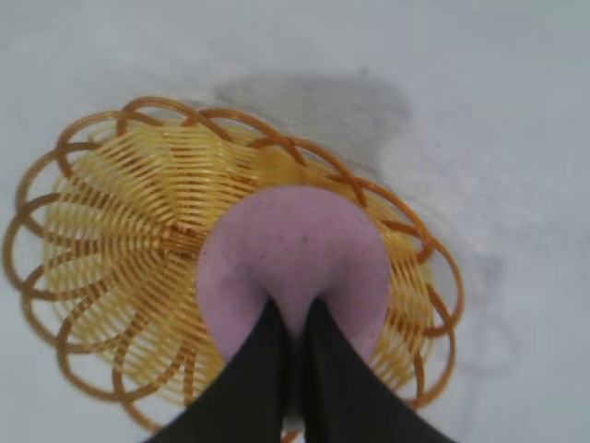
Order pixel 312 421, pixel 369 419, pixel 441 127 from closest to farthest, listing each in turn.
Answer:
pixel 369 419, pixel 312 421, pixel 441 127

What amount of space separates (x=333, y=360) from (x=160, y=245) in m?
0.11

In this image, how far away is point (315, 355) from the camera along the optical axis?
0.305ft

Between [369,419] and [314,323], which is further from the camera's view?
[314,323]

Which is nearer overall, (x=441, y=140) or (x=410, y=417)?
(x=410, y=417)

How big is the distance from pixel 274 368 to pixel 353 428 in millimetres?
22

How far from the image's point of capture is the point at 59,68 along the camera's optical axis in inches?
8.26

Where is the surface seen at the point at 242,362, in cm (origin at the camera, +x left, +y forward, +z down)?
(1.0, 8.9, 2.8)

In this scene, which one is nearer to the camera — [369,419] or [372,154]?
[369,419]

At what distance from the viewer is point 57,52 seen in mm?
209

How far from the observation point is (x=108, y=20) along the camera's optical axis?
8.17 inches

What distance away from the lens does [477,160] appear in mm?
205

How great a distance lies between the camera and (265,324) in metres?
0.10

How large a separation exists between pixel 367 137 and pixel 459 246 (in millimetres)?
64

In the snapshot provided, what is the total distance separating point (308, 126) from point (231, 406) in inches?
5.84

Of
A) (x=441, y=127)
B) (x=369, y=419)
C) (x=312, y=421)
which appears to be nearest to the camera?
(x=369, y=419)

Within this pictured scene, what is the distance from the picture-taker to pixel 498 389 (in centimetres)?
21.6

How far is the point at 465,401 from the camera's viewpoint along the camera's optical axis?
21.8cm

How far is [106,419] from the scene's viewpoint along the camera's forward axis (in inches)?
9.33

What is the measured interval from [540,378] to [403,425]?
17.8cm

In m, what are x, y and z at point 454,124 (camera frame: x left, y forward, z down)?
(-0.067, 0.204, -0.037)

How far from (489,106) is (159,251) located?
0.15 m

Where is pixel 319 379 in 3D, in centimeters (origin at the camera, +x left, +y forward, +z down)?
(-0.4, 8.5, 3.0)
